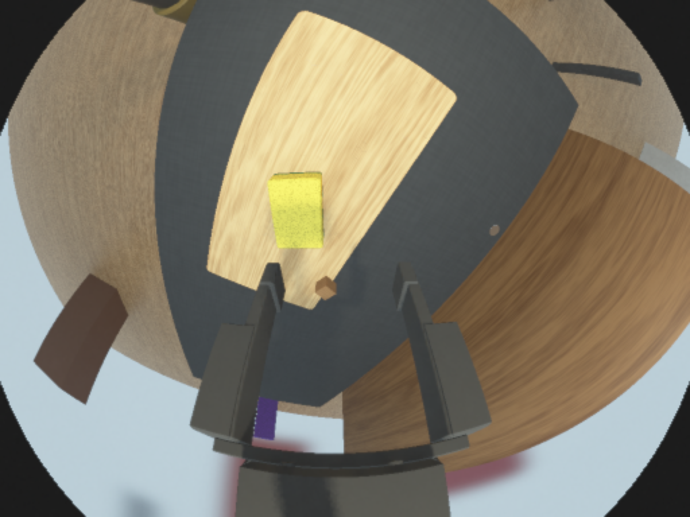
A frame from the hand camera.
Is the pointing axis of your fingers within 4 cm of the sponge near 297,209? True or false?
false
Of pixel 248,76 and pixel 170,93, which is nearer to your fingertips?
pixel 248,76
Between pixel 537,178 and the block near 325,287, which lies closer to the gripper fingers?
the block near 325,287
